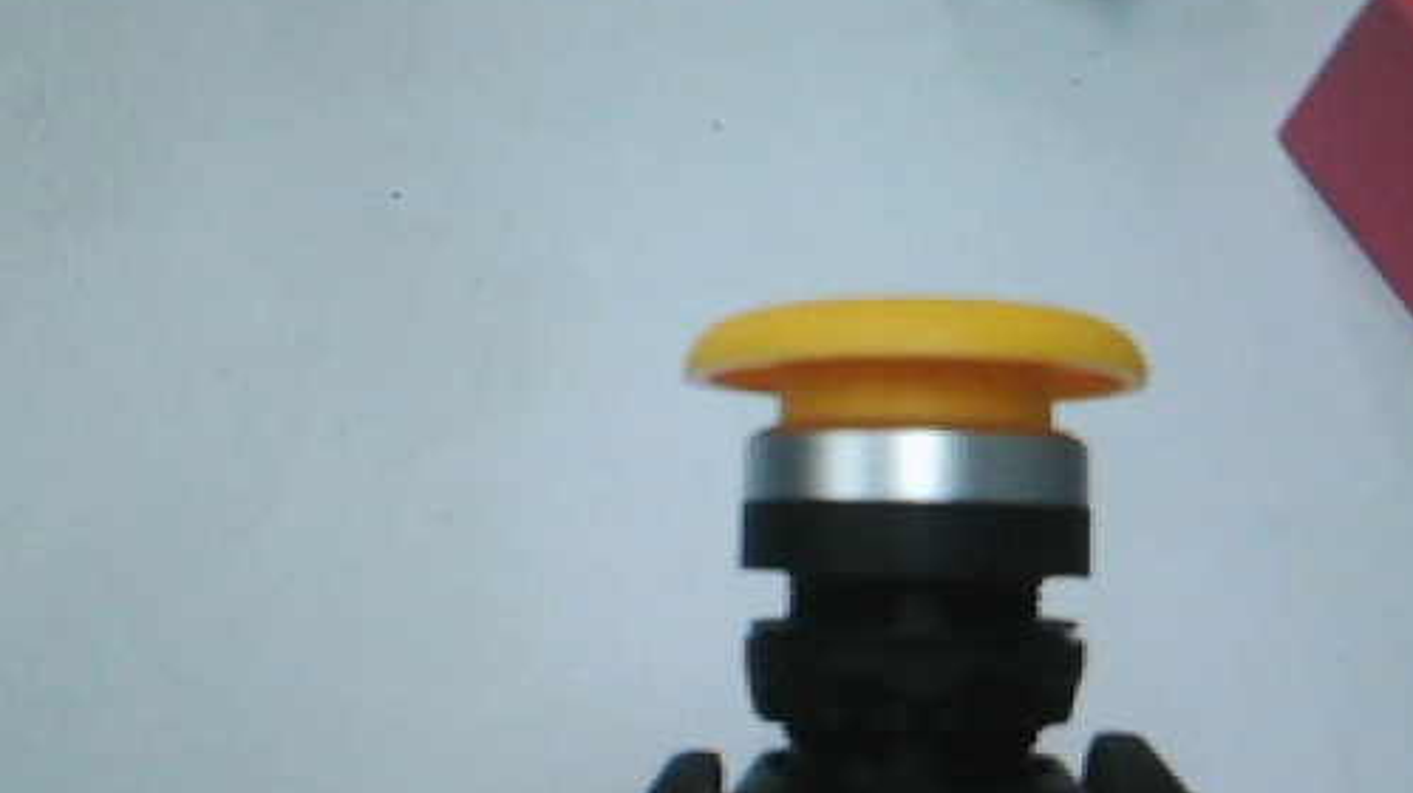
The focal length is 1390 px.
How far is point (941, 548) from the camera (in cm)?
10.1
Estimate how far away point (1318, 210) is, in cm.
29.9
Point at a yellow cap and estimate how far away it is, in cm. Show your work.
Position in the image: (879, 361)
Endpoints: (689, 361), (1145, 367)
Size in the image = √((1145 - 689)² + (367 - 361)²) = 456 px
True size ≈ 3.6 cm
Distance from the camera = focal length × true size / size in the image = 1390 × 3.6 / 456 = 11.0 cm
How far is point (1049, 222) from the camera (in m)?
0.294
